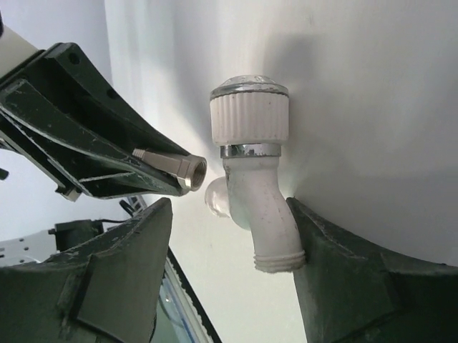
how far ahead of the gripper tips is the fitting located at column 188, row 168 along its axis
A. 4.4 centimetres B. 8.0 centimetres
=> A. 4.4 centimetres
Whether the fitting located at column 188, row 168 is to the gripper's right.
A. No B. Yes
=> A. No
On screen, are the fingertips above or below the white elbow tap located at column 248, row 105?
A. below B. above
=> A. below
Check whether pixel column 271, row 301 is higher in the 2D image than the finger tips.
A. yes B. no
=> B. no
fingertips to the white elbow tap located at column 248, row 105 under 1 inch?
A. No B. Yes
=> A. No
